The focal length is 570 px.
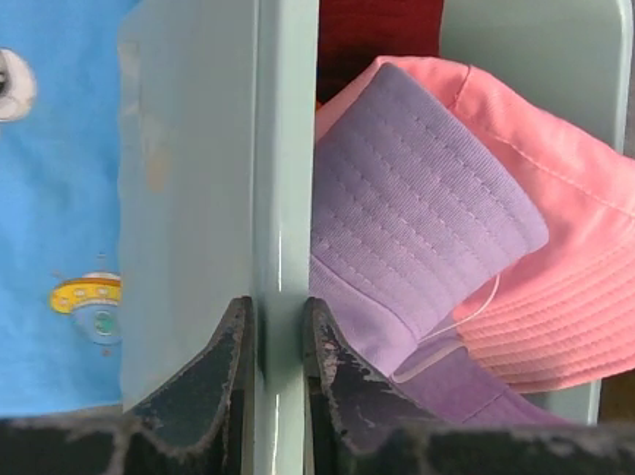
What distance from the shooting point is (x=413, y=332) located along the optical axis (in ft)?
0.560

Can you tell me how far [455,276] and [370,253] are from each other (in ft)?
0.089

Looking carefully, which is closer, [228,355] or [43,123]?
[228,355]

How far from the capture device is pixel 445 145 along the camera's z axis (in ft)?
0.518

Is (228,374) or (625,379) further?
(625,379)

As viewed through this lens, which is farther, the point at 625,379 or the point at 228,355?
the point at 625,379

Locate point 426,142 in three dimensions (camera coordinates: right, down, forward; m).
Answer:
(0.030, -0.026, 0.157)

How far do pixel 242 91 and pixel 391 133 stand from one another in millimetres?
42

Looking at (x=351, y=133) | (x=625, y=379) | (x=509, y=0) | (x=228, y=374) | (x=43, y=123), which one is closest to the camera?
(x=228, y=374)

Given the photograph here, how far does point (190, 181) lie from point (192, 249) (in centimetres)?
2.0

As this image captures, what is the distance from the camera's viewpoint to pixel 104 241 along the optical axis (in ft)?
0.973

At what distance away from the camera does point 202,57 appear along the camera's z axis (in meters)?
0.163

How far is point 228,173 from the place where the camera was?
0.151 metres

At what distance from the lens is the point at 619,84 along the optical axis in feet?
0.801

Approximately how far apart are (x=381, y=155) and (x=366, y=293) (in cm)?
3.9

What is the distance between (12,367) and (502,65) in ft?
0.936

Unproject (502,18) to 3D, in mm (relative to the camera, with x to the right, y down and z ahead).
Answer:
(79, -94, 246)

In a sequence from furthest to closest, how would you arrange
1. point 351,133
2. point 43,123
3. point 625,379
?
point 625,379 > point 43,123 > point 351,133

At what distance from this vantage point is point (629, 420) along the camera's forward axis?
45.9cm

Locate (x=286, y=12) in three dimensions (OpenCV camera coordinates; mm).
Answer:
(-7, -51, 127)

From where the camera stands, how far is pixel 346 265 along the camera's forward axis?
6.33 inches

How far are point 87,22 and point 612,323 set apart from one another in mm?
277

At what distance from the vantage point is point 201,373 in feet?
0.305
